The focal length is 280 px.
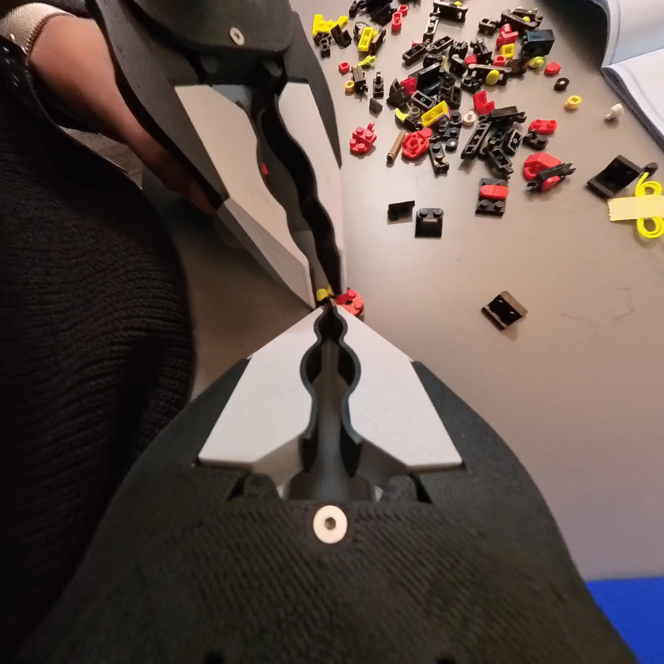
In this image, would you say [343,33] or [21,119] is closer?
[21,119]

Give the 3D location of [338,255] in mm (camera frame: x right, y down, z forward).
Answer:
(3, -40, 146)

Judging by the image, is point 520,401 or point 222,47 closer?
point 222,47

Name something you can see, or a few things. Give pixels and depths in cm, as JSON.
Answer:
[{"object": "assembly", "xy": [350, 300], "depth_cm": 16.3}, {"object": "lone black plate", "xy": [504, 310], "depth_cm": 14.9}]

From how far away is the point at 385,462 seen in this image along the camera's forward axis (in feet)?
0.219

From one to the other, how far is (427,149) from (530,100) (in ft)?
0.259

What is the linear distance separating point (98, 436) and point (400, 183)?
221 millimetres

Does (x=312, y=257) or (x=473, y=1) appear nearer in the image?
(x=312, y=257)

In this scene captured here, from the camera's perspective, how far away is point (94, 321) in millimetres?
136

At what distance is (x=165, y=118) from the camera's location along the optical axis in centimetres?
10.0

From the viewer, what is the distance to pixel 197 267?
19.1 centimetres

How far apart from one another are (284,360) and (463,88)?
245 mm

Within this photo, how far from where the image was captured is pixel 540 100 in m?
0.192

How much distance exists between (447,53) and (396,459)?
0.973 ft

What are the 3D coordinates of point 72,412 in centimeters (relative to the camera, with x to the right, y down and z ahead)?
(-11.4, 3.5, 12.2)

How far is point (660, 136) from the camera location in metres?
0.169

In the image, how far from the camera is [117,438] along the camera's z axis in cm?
13.6

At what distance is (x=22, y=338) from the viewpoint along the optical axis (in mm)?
118
